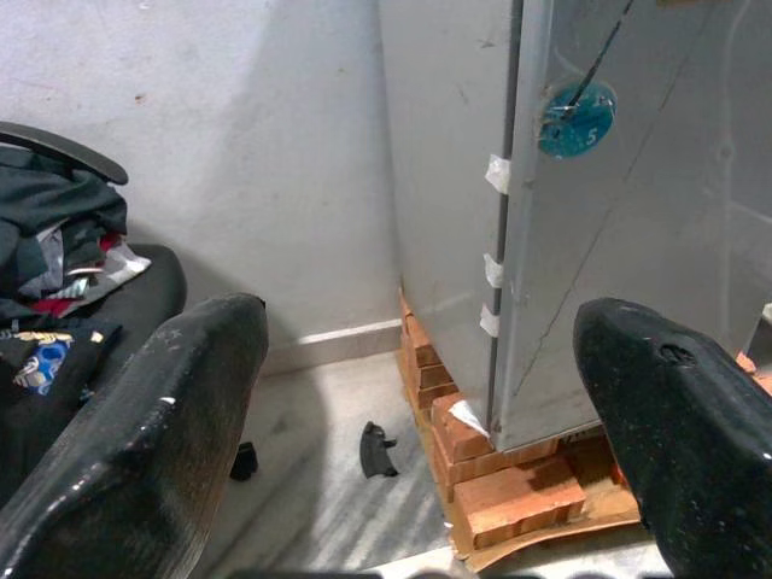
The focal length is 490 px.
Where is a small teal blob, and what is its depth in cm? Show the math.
Pixel: (574, 132)
Edges: (577, 83), (577, 155)
Size in pixels = 155 - 83 = 72 px
Physical size ~ 6.4 cm
Distance = focal length * physical size / size in pixels = 490 * 6.4 / 72 = 43.6 cm
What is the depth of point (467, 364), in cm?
75.7
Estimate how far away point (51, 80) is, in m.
0.771
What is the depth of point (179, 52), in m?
0.783
